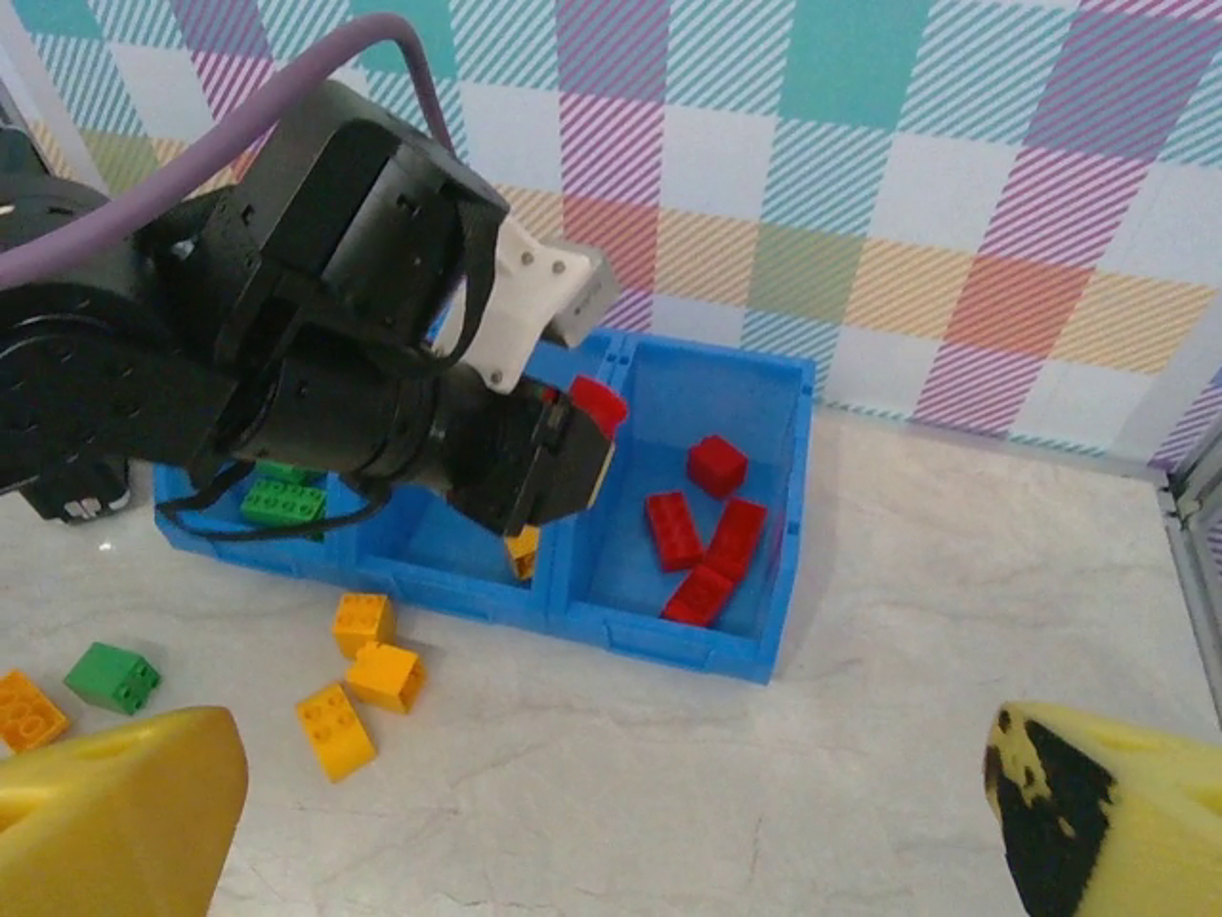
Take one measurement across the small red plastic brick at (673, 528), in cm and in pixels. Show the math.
Physical size ~ 6.5 cm
Edges: (663, 494), (686, 569)
Apparent size = sqrt((686 - 663)**2 + (569 - 494)**2) = 78 px
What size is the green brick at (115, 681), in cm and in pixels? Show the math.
Physical size ~ 5.2 cm
Edges: (82, 655), (144, 703)
Apparent size = sqrt((144 - 82)**2 + (703 - 655)**2) = 78 px
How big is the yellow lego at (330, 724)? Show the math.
Physical size ~ 5.4 cm
Edges: (315, 696), (355, 768)
Apparent size = sqrt((355 - 315)**2 + (768 - 696)**2) = 82 px
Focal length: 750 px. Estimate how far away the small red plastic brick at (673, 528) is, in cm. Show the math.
Depth = focal length * physical size / apparent size = 750 * 6.5 / 78 = 62.5 cm
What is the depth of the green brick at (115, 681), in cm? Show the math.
Depth = focal length * physical size / apparent size = 750 * 5.2 / 78 = 50.0 cm
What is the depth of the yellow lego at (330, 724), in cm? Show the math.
Depth = focal length * physical size / apparent size = 750 * 5.4 / 82 = 49.4 cm
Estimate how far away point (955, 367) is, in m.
0.68
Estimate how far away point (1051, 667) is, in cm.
53.4
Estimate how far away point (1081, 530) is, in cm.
61.8
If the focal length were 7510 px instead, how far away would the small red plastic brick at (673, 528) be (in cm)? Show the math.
Depth = focal length * physical size / apparent size = 7510 * 6.5 / 78 = 625.8 cm
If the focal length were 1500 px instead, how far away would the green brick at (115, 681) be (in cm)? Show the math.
Depth = focal length * physical size / apparent size = 1500 * 5.2 / 78 = 100.0 cm
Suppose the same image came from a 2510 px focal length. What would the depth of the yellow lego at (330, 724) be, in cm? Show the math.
Depth = focal length * physical size / apparent size = 2510 * 5.4 / 82 = 165.3 cm
